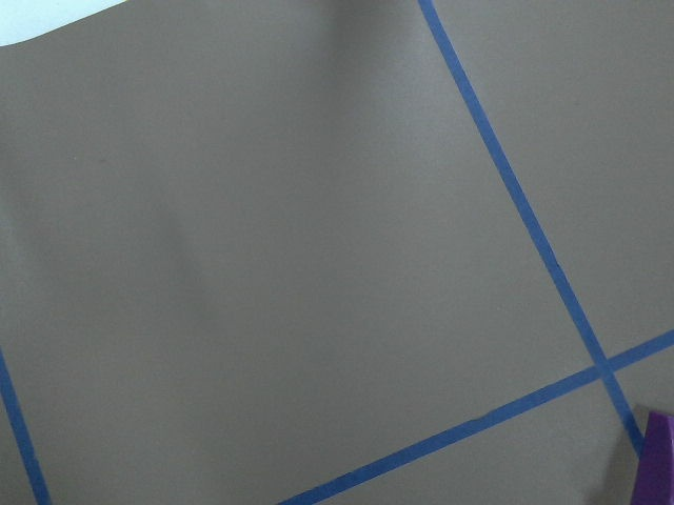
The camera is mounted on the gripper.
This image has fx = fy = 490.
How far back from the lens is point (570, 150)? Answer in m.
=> 0.374 metres
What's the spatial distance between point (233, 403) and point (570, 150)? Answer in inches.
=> 12.4 inches
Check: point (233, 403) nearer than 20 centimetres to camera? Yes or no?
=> No
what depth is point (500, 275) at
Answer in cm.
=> 36.1 centimetres
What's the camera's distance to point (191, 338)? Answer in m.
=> 0.356 metres
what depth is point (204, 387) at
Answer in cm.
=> 35.1 centimetres
